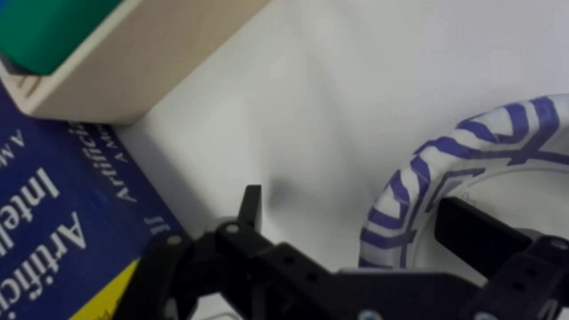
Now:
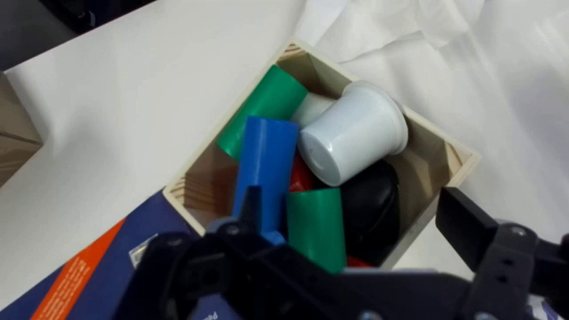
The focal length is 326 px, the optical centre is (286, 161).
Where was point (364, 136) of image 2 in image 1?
out of view
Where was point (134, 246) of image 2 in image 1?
out of view
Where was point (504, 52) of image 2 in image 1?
out of view
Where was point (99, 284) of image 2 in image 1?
out of view
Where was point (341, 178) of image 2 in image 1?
out of view
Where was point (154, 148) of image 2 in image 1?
out of view
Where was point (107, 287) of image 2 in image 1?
out of view
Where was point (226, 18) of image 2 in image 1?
out of view
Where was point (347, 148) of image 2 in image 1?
out of view
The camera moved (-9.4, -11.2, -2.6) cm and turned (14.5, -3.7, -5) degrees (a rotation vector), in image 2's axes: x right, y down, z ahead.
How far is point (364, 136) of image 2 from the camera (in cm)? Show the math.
Same point in image 1: out of view, so can't triangulate
Estimated depth ≈ 16.8 cm
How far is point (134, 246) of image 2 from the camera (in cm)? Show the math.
Same point in image 1: out of view, so can't triangulate
Estimated depth ≈ 22.5 cm
